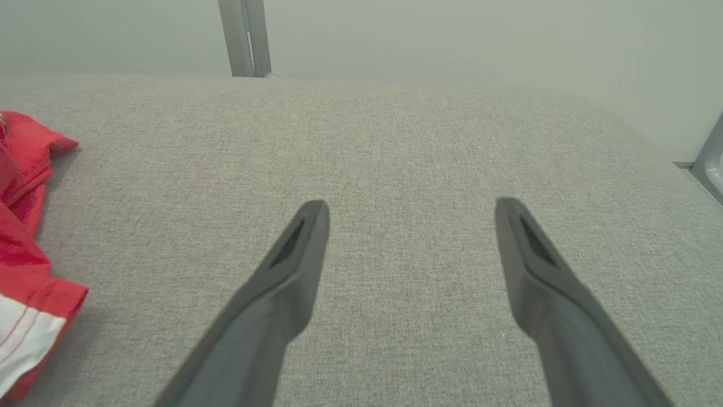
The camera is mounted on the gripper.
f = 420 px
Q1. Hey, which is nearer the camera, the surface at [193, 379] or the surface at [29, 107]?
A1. The surface at [193, 379].

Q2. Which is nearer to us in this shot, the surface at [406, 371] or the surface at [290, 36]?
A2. The surface at [406, 371].

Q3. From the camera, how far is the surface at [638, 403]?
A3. Approx. 5.9 centimeters.

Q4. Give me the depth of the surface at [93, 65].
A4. Approx. 74.3 centimeters.

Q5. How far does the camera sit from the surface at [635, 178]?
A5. Approx. 33.4 centimeters.

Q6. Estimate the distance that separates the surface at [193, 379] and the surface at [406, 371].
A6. Approx. 15.7 centimeters.

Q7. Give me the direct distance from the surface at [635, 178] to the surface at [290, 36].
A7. Approx. 59.1 centimeters.

